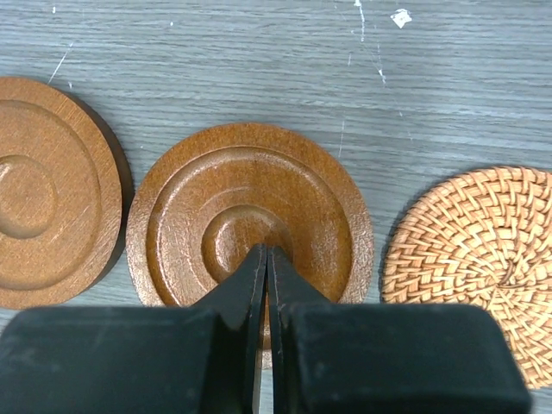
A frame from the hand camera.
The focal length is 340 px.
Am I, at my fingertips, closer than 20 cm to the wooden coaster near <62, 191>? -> yes
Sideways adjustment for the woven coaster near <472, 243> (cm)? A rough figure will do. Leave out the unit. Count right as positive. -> +9
